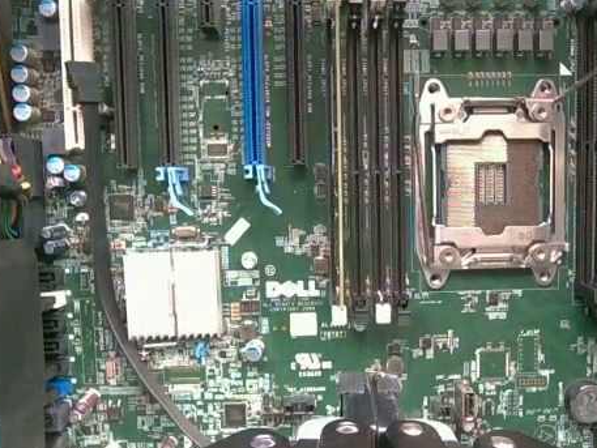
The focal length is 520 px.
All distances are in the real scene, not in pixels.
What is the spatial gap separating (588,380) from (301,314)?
0.502 ft

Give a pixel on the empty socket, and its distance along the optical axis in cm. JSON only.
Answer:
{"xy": [490, 182], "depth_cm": 24.9}

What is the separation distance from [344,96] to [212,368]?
15.1 cm

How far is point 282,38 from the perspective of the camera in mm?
252

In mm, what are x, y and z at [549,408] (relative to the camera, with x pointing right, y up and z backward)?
(131, -96, -257)

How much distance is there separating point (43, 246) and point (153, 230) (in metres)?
0.051

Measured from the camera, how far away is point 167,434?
0.263 meters

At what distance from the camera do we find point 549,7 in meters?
0.247

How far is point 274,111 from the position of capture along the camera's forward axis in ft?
0.832

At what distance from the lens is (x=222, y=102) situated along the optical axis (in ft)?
0.835

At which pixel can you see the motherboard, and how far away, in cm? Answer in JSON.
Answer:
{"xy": [310, 306], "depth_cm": 25.8}

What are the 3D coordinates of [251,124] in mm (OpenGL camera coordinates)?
(-22, 47, -247)

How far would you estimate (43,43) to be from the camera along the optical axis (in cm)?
25.0

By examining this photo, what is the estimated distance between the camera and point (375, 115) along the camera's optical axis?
25.0 cm

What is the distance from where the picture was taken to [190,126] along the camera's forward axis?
25.5 centimetres

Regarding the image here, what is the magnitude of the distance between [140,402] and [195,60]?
172 millimetres
